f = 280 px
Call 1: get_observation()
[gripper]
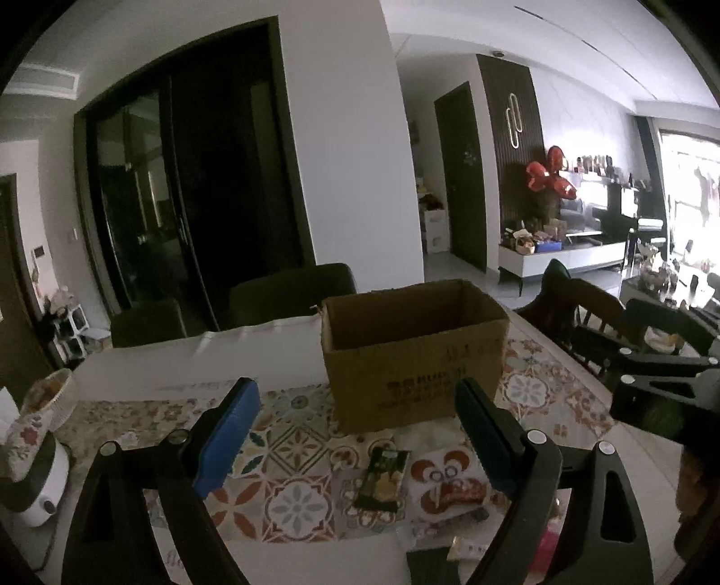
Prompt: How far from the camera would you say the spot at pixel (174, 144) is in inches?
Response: 45.1 in

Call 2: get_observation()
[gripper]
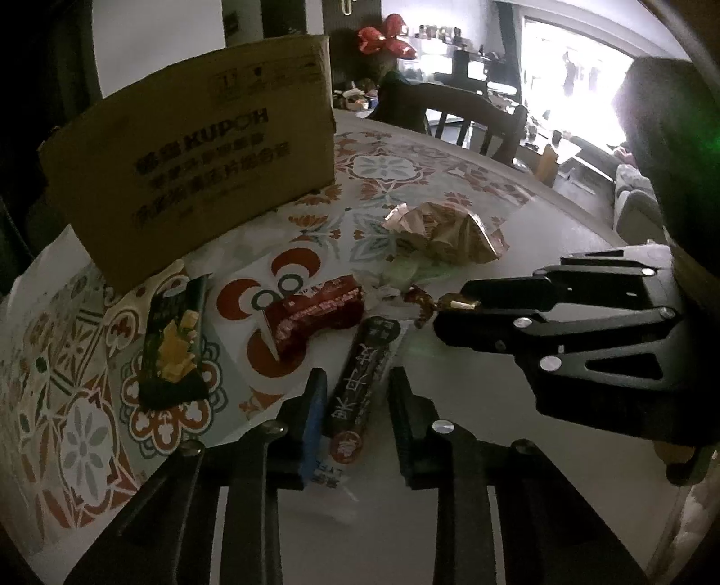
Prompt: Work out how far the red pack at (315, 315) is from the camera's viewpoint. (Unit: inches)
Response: 5.3 in

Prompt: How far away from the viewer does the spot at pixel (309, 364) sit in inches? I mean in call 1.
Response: 21.0 in

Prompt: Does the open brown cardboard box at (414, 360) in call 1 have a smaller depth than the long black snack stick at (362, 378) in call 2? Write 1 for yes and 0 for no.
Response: 0

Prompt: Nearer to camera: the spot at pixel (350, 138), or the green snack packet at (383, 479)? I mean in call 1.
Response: The green snack packet at (383, 479)

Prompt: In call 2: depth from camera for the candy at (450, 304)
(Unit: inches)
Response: 5.2 in

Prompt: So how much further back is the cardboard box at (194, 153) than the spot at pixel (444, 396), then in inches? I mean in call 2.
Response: 1.0 in

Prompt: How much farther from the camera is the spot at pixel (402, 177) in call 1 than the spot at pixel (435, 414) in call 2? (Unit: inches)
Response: 49.1 in

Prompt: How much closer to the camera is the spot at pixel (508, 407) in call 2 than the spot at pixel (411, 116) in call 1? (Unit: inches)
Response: 127.5 in

